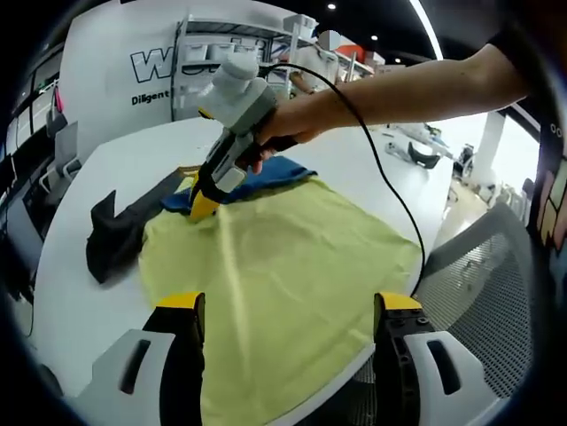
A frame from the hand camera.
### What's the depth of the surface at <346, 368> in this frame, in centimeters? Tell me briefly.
The surface at <346, 368> is at a depth of 12.0cm.

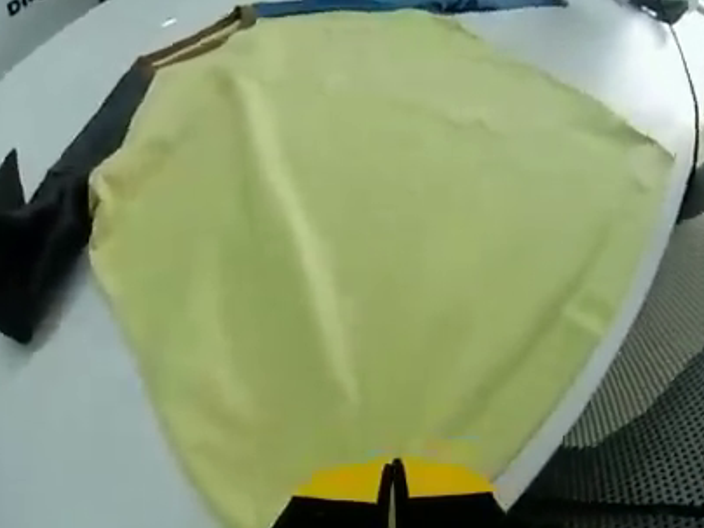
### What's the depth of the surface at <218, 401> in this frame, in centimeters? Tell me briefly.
The surface at <218, 401> is at a depth of 13.6cm.

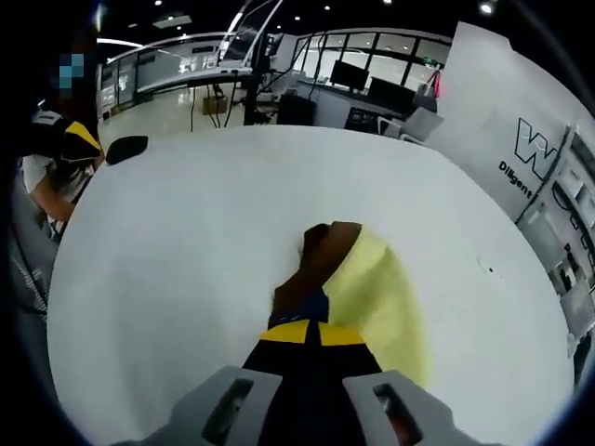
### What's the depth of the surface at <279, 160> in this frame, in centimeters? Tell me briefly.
The surface at <279, 160> is at a depth of 27.4cm.

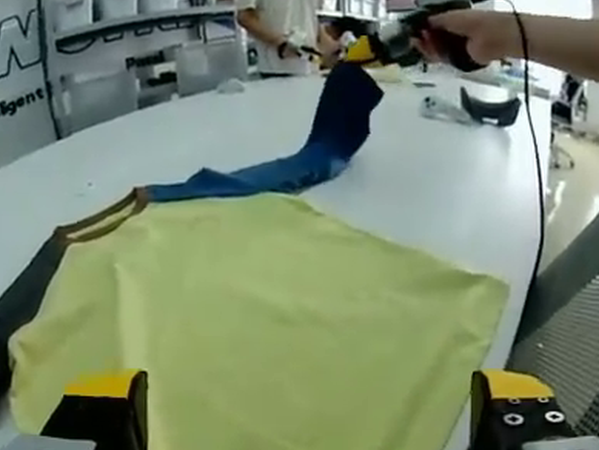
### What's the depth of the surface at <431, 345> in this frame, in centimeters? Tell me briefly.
The surface at <431, 345> is at a depth of 19.7cm.

